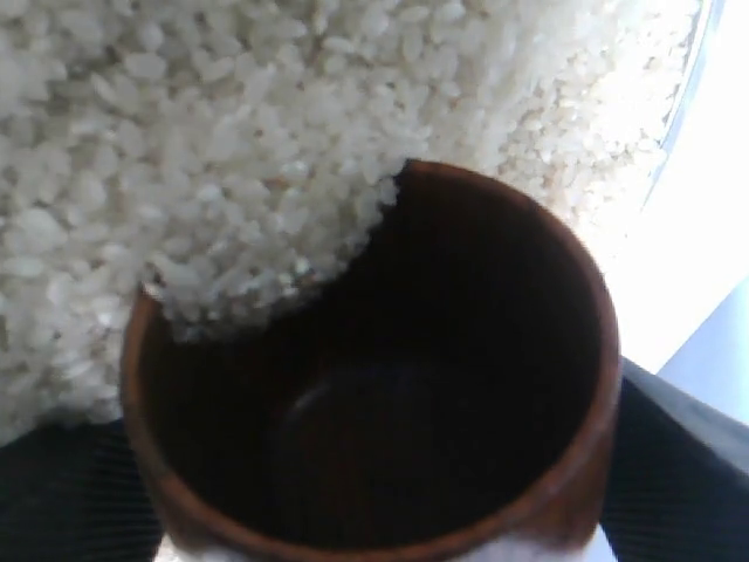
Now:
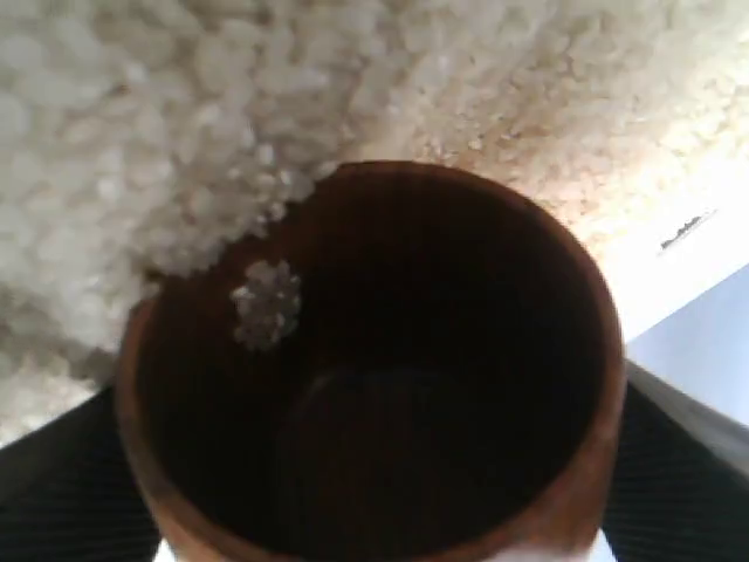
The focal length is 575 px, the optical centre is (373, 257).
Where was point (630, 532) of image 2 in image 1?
on the gripper
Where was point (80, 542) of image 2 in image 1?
on the gripper
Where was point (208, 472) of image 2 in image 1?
on the gripper
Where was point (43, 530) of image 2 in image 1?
on the gripper
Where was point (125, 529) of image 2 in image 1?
on the gripper
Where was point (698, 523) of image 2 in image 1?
on the gripper
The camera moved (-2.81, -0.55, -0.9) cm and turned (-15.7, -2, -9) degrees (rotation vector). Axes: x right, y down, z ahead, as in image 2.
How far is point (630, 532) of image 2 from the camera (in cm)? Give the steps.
Same point in image 1: it moves with the camera, so can't triangulate
Estimated depth ≈ 9.7 cm
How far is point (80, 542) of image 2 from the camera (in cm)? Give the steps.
Same point in image 1: it moves with the camera, so can't triangulate
Estimated depth ≈ 8.0 cm
